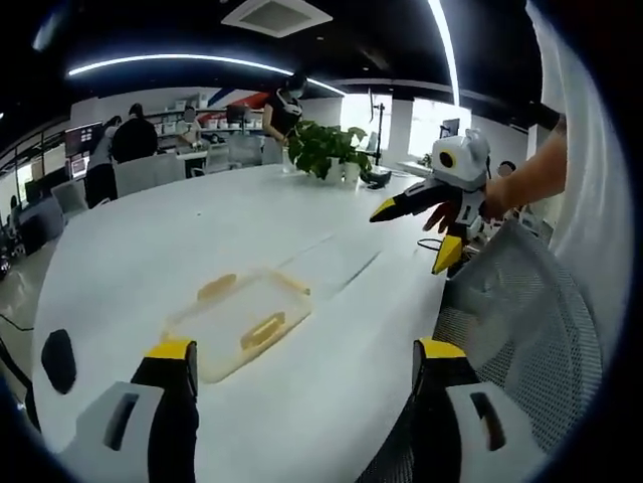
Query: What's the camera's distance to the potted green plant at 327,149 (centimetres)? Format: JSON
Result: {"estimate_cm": 78.5}
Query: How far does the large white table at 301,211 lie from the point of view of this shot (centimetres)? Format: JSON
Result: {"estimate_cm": 58.2}
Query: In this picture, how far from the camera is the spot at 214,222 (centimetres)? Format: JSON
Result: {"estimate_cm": 48.1}
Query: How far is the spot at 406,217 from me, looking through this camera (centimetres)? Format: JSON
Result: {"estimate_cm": 62.1}
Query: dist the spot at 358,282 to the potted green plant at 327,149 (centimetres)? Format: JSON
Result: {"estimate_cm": 62.8}
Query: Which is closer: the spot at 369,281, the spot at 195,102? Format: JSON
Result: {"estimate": "spot at 369,281"}
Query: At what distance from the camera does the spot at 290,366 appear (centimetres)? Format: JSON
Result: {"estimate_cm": 19.1}
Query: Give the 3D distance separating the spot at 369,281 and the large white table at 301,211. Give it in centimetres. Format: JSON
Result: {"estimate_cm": 31.6}
